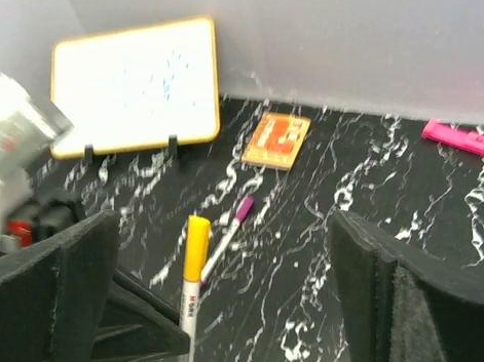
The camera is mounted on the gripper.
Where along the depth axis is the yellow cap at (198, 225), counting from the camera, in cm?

Around 23.7 cm.

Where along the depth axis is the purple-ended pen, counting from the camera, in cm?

Around 54.5 cm.

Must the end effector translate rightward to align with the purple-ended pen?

yes

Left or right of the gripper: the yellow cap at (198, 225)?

Hmm, left.

